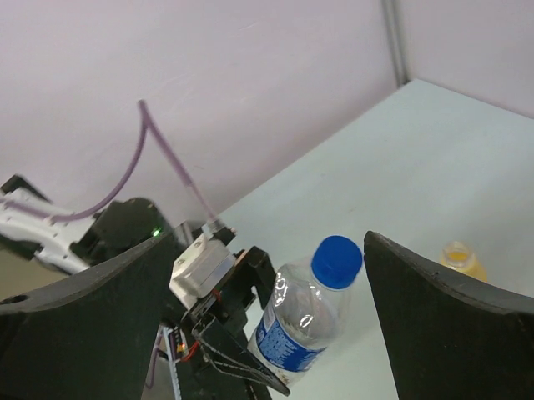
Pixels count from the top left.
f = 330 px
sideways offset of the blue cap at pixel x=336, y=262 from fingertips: 4 cm right.
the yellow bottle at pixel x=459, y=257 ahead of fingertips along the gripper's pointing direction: 8 cm.
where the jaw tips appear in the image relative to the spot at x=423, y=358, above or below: Above.
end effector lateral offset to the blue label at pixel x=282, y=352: 1 cm right.
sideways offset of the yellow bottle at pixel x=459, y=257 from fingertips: 19 cm right.
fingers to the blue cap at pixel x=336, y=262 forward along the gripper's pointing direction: 2 cm.
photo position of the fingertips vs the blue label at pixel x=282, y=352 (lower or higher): Higher.
